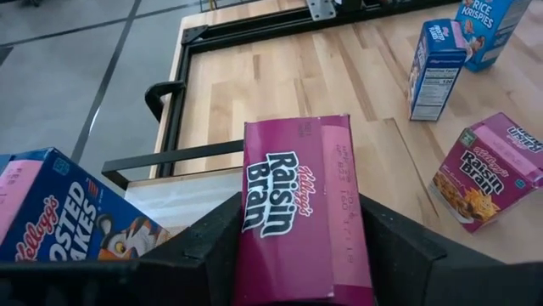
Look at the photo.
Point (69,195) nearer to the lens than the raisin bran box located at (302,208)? No.
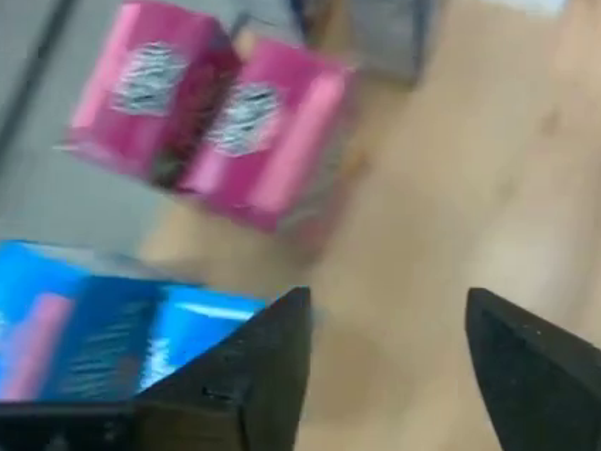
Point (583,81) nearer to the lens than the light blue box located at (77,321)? No.
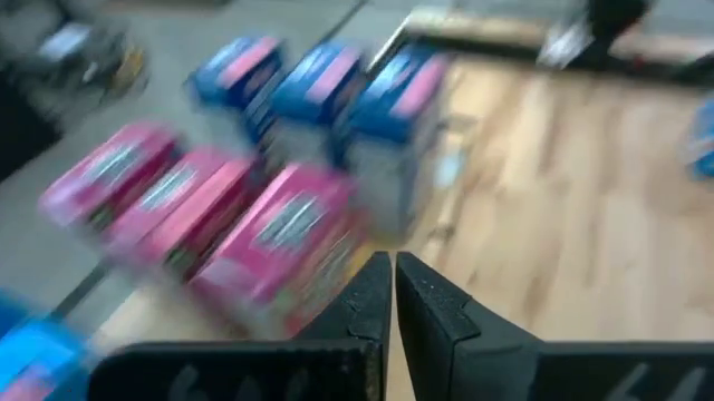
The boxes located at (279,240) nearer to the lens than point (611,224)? Yes.
